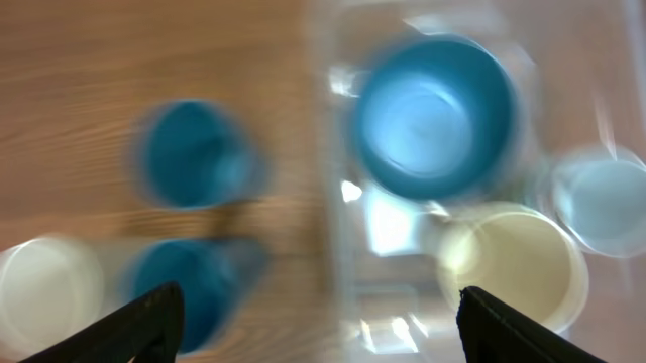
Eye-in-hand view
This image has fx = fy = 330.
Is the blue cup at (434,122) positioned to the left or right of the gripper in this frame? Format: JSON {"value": "right"}
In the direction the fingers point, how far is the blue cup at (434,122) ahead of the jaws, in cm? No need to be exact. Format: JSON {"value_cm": 30}
